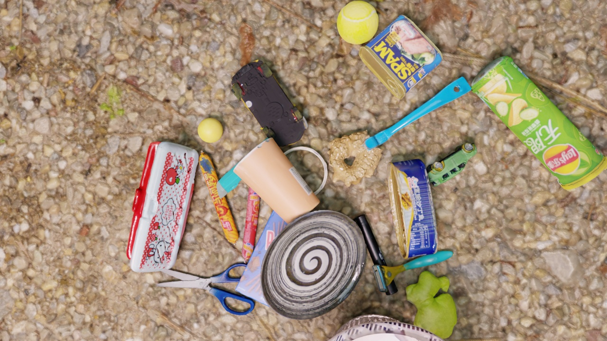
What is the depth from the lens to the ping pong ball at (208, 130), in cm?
70.4
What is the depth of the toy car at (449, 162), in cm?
67.3
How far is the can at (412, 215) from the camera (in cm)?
66.0
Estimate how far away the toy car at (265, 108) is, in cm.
69.8
